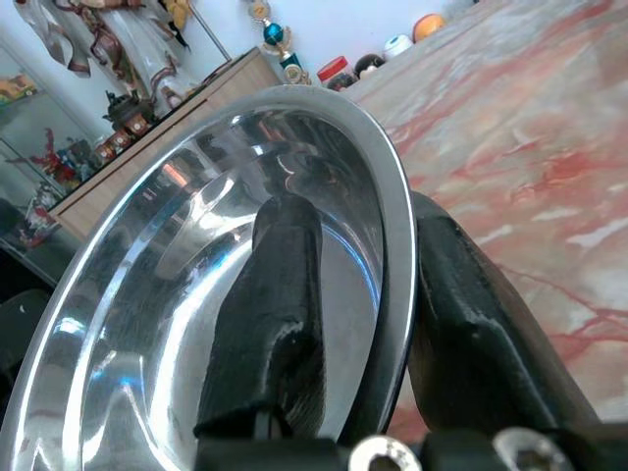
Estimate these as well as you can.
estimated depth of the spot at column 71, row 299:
6.0 in
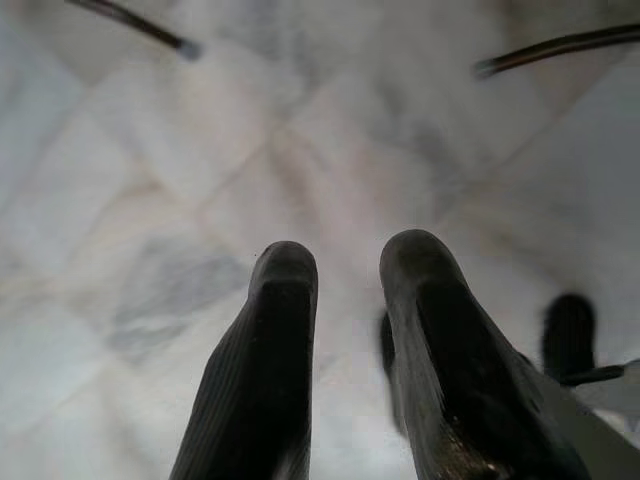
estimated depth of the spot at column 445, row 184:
24.6 in
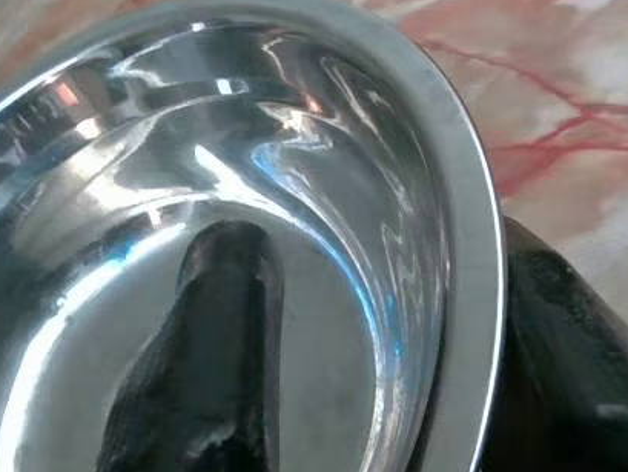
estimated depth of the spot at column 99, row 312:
6.2 in
